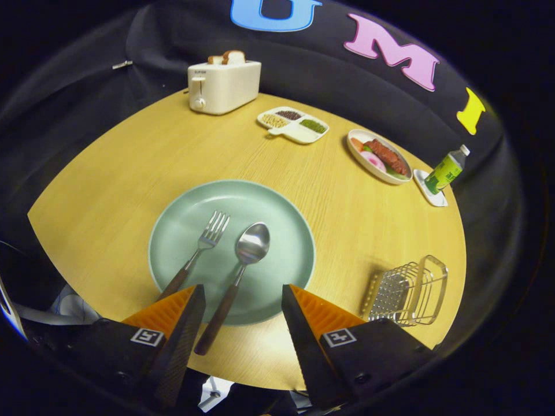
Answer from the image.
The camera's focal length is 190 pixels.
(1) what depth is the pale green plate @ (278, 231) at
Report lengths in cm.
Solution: 25.3cm.
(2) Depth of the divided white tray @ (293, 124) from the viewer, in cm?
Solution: 42.3cm.
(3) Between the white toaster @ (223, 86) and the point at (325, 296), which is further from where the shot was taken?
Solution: The white toaster @ (223, 86).
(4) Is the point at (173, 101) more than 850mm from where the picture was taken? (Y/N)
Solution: N.
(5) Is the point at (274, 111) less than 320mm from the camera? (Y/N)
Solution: N.
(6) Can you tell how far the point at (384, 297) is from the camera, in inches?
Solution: 7.9in.
